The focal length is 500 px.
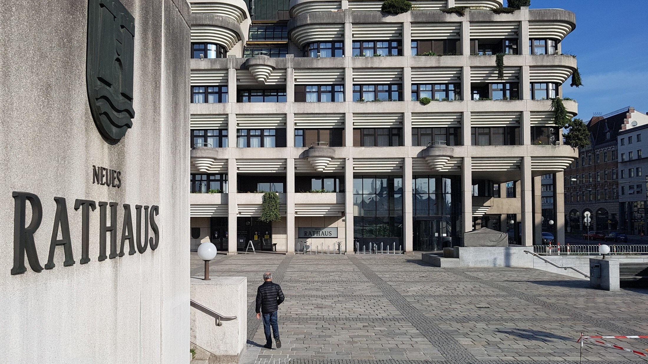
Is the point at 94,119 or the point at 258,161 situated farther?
the point at 258,161

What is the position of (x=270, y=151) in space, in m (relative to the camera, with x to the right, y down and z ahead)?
(-4.04, -2.29, 38.06)

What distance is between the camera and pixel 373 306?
16125mm

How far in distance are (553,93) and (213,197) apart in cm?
2748

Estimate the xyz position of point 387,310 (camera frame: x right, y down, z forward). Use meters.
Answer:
(1.95, 3.96, 15.45)

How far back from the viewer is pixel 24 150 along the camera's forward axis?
12.7 feet

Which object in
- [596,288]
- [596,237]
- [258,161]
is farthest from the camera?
[596,237]

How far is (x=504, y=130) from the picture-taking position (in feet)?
128

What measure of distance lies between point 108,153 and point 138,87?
3.91 ft

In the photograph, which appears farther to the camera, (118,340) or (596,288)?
(596,288)

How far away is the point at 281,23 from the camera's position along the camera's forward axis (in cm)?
4678

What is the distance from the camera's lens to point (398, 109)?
38.1 metres

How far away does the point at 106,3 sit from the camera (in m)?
5.13

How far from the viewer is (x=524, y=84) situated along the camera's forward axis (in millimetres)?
37969

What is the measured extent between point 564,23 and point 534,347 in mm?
34393

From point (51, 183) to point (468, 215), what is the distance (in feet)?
119

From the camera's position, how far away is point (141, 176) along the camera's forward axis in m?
6.29

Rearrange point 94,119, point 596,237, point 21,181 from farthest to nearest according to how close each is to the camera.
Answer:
point 596,237
point 94,119
point 21,181

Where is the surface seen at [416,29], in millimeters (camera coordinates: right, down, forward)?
(7103, -11751, 38844)

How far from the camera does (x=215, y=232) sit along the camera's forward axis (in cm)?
4169

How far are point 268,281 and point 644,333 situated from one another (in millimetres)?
9444

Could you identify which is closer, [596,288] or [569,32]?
[596,288]

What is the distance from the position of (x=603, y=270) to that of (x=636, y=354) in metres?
10.4
